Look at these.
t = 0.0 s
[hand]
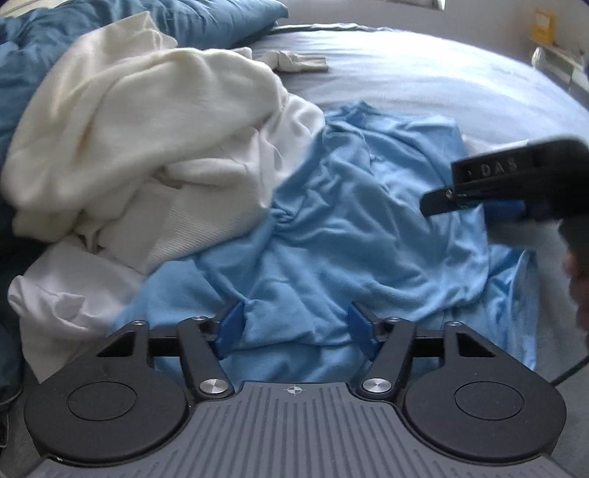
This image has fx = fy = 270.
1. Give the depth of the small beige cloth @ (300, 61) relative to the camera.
Roughly 45.9 cm from the viewpoint.
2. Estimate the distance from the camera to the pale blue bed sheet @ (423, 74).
Roughly 45.8 cm from the viewpoint.
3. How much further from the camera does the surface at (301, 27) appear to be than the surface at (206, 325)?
67.7 cm.
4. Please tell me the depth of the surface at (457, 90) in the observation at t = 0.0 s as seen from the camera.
40.9 cm or so.
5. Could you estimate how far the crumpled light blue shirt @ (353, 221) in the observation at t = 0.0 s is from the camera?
Roughly 20.1 cm from the viewpoint.
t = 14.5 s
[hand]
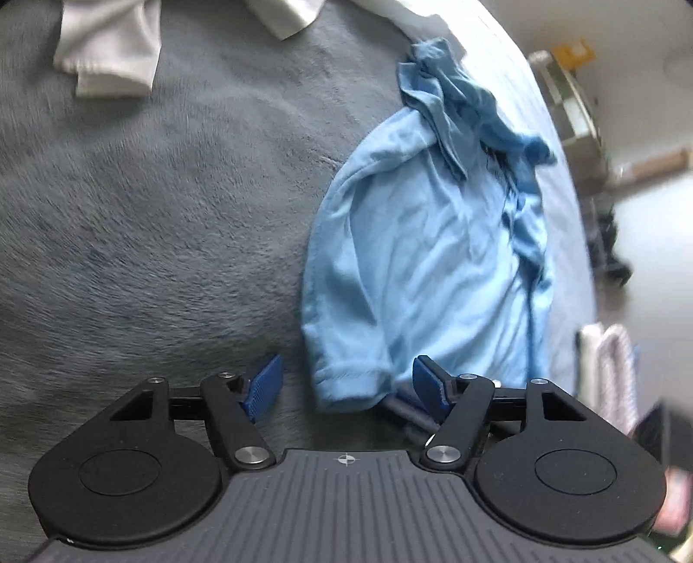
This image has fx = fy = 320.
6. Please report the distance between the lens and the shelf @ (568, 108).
Approximately 130.1 cm.
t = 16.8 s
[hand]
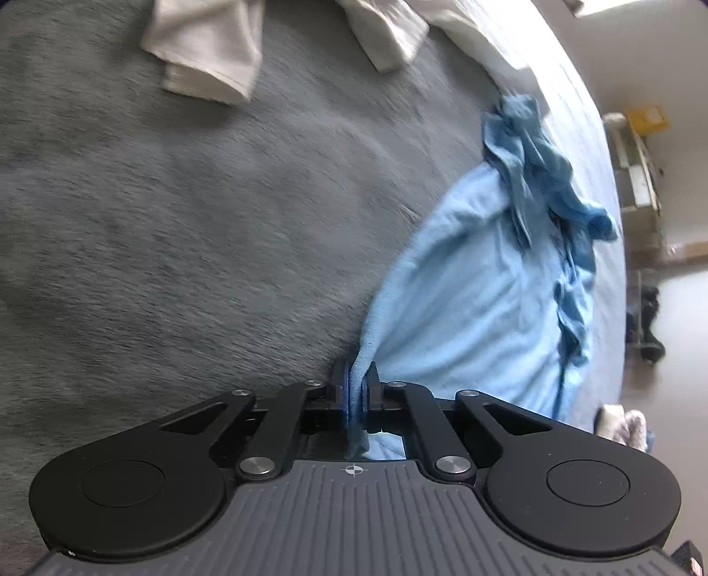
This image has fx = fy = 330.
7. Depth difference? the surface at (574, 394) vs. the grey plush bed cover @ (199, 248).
The surface at (574, 394) is 20.0 cm farther back.
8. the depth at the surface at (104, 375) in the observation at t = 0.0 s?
Maybe 5.7 cm.
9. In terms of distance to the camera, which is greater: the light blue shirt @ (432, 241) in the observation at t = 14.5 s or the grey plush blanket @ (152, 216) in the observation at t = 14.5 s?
The light blue shirt is further.
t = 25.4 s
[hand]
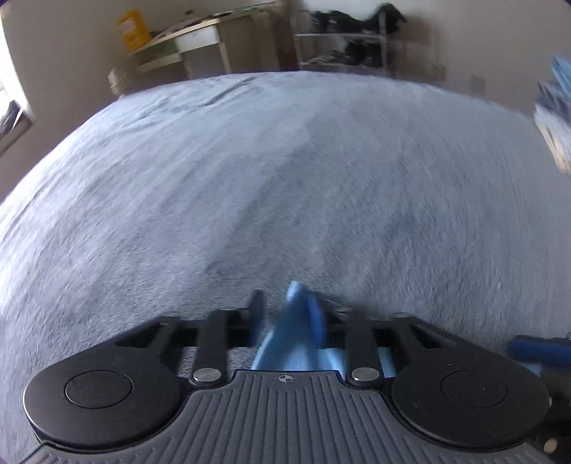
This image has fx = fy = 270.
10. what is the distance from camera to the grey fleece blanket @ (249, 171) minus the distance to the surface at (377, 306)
About 11.6 cm further away.
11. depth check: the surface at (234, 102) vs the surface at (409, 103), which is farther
I'd go with the surface at (234, 102).
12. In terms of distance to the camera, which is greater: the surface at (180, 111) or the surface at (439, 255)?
I think the surface at (180, 111).
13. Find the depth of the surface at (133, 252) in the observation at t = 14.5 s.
Somewhere near 11.8 cm.
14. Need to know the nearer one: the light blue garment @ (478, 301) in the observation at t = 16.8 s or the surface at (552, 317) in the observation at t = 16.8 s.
The closer one is the light blue garment @ (478, 301) in the observation at t = 16.8 s.
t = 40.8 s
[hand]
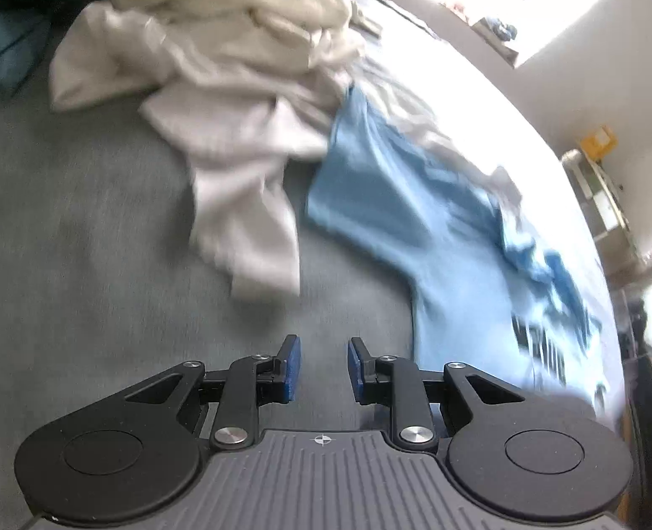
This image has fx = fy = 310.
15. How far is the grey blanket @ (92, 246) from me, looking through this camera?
I'd estimate 13.8 cm.
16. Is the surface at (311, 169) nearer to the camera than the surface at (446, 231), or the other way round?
Pretty sure it's the surface at (311, 169).
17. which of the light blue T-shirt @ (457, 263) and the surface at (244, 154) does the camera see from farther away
My answer is the light blue T-shirt @ (457, 263).
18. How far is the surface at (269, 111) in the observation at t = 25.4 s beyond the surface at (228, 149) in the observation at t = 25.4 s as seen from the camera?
by 6.1 cm
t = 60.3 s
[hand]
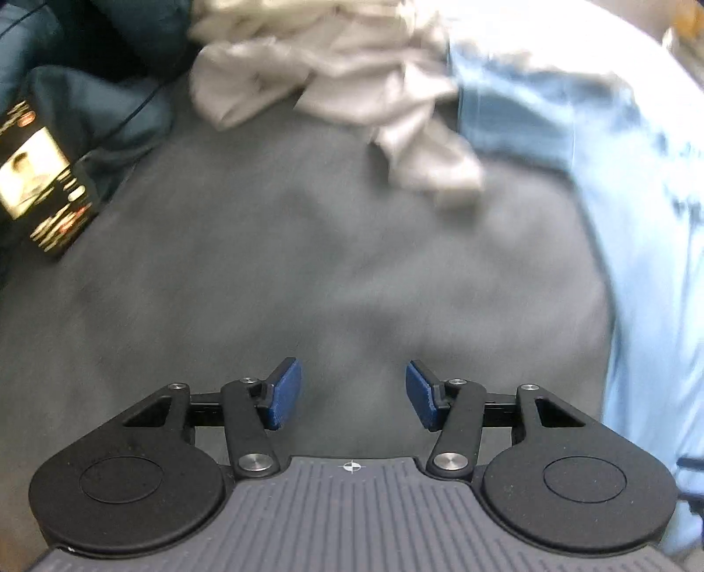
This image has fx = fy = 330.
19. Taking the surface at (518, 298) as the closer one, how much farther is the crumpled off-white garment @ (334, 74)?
6.3 cm.
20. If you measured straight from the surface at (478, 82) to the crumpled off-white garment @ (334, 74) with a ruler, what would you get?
~14.4 cm
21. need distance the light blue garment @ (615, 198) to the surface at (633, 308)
They're about 11.4 cm apart.
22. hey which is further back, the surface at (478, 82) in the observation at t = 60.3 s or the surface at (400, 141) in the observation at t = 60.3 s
That would be the surface at (478, 82) in the observation at t = 60.3 s.
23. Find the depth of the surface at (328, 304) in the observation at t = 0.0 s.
I'd estimate 17.3 cm.
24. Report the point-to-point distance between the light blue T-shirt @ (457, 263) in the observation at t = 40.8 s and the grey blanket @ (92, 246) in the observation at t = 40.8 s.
My estimate is 29.7 cm.
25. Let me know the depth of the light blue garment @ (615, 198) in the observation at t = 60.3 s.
Around 23.3 cm.
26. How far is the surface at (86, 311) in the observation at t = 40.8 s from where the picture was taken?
12.5 cm.
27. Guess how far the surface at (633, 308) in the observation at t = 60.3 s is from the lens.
19.0 cm from the camera.
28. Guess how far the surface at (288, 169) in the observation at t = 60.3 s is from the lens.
Depth: 23.7 cm.
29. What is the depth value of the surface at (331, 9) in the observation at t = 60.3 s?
About 26.7 cm from the camera.
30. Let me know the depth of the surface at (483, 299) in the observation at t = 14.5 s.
Maybe 27.3 cm.
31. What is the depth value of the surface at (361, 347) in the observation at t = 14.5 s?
The depth is 17.6 cm.
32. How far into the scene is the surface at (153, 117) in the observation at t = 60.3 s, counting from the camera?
About 24.4 cm.
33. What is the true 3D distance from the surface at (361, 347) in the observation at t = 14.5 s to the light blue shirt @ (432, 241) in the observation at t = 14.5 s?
Approximately 11.4 cm.
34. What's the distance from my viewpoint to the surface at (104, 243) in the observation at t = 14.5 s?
That's 11.0 cm.
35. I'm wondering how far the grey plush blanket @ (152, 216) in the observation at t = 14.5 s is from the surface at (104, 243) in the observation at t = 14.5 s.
Just about 2.6 cm.
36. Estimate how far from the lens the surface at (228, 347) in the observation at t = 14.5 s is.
I'd say 14.1 cm.
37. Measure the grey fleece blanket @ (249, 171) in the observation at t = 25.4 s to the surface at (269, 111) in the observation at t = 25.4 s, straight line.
About 16.0 cm, straight-line.
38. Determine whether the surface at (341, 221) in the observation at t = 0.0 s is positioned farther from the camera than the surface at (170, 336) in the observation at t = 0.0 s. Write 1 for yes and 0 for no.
1
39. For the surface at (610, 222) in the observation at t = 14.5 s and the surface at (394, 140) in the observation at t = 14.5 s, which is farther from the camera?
The surface at (610, 222) in the observation at t = 14.5 s sits farther back.
